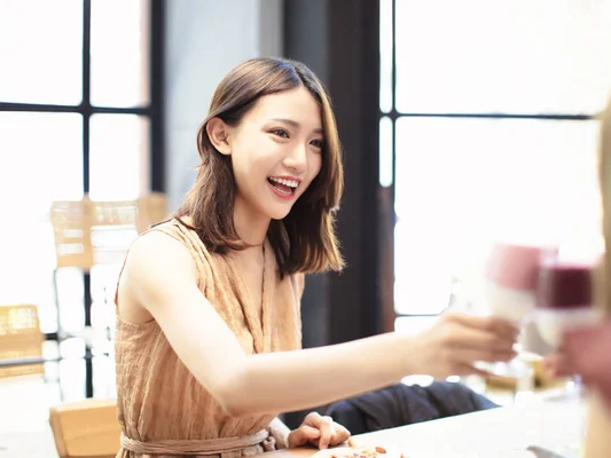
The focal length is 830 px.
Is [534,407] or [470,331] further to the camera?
[534,407]

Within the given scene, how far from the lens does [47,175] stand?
5.01m

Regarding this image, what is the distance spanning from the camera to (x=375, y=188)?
4.03 meters

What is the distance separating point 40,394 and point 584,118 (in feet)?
11.2

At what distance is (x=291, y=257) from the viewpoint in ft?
6.56

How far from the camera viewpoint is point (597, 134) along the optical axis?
2.19 ft

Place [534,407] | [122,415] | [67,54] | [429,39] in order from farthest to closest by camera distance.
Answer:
[67,54]
[429,39]
[534,407]
[122,415]

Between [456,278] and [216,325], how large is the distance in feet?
1.41

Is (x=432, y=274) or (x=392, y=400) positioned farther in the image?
(x=432, y=274)

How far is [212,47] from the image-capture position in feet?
14.9

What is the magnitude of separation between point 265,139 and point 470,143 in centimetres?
279

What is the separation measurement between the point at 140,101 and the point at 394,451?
13.3 feet

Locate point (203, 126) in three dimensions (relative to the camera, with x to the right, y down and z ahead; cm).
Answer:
(-22, -23, 182)

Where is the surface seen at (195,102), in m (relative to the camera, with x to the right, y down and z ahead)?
(-0.64, -0.73, 4.79)

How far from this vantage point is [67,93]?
5009 millimetres

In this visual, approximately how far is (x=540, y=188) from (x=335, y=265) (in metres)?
2.64

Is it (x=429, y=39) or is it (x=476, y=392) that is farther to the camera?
(x=429, y=39)

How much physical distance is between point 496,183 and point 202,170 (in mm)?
2775

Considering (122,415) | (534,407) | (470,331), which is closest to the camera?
(470,331)

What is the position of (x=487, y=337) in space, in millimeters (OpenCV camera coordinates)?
(231, 137, 1045)

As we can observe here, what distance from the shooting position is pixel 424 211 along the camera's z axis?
432 centimetres

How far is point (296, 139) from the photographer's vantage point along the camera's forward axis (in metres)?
1.76

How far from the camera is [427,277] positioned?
4.34 meters
